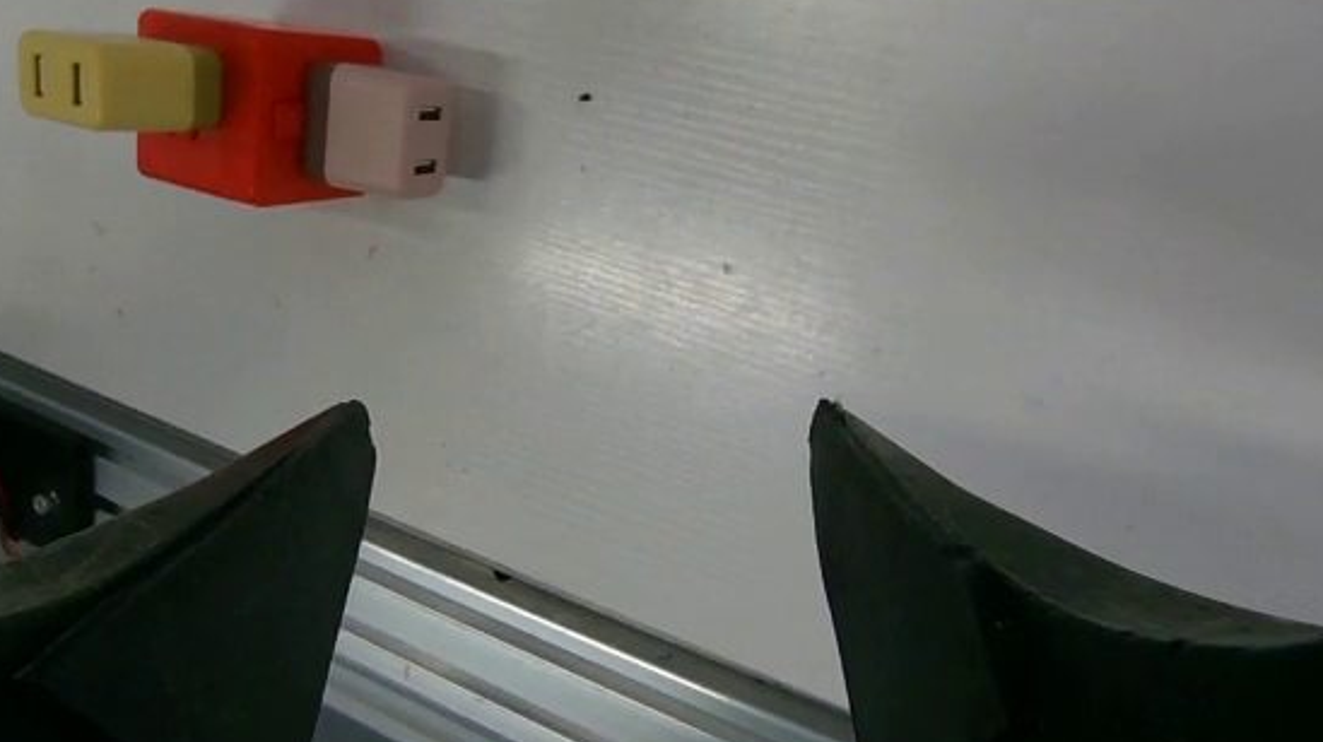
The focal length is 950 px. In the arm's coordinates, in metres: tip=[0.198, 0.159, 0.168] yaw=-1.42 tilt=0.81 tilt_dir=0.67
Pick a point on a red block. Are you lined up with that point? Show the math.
Red block: pixel (244, 157)
Where the gripper would land, going straight down: (849, 281)
Error right in the image ~ -0.185 m
Error up in the image ~ 0.036 m
Image right, in the arm's axes = (cos(yaw), sin(yaw)) = (cos(-1.42), sin(-1.42)) = (0.150, -0.989)
Image up, in the arm's axes = (-sin(yaw), cos(yaw)) = (0.989, 0.150)
Move = error right * image right + error up * image up = -0.185 * (0.150, -0.989) + 0.036 * (0.989, 0.150) = (0.008, 0.188) m
New position = tip + move = (0.198, 0.159) + (0.008, 0.188) = (0.206, 0.347) m
Distance to move = sqrt(0.008**2 + 0.188**2) = 0.188 m
Lined up (within 0.02 m)? 0.188 >= 0.02, so no
